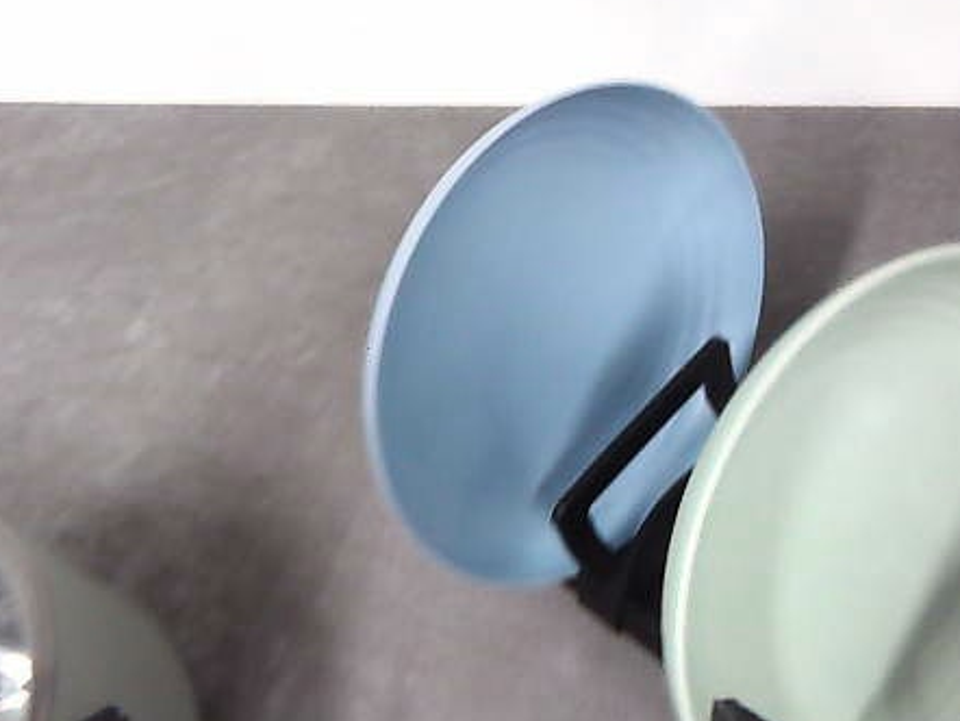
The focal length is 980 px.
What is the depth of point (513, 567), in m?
0.423
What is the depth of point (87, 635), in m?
0.400
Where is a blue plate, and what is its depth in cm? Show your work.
Location: (587, 244)
Edges: (396, 509), (718, 122)
Span in pixels = sqrt((718 - 396)^2 + (509 - 122)^2) = 503 px
Real span: about 19.3 cm
Depth = focal length * real span / span in pixels = 980 * 19.3 / 503 = 37.6 cm
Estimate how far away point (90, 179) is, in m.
0.749
